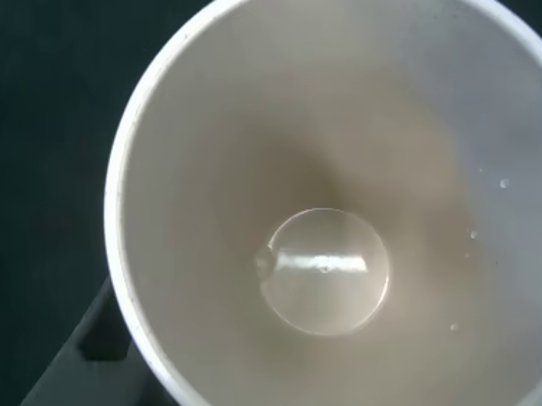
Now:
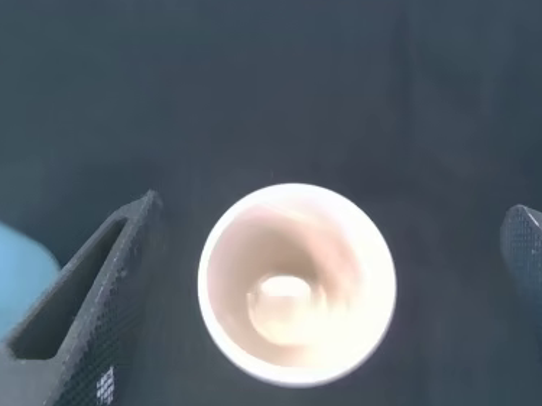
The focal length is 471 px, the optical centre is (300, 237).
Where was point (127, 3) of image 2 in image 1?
out of view
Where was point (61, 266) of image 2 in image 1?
out of view
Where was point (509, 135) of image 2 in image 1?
out of view
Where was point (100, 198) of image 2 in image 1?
out of view
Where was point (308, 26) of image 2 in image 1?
out of view
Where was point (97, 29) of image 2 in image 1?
out of view
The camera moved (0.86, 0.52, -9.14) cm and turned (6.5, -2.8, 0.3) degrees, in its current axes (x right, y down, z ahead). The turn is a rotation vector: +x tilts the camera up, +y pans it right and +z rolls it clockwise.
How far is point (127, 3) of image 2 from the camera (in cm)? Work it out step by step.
Same point in image 1: out of view, so can't triangulate
Estimated depth ≈ 33.1 cm
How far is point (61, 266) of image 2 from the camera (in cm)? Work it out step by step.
Same point in image 1: out of view, so can't triangulate
Estimated depth ≈ 28.4 cm
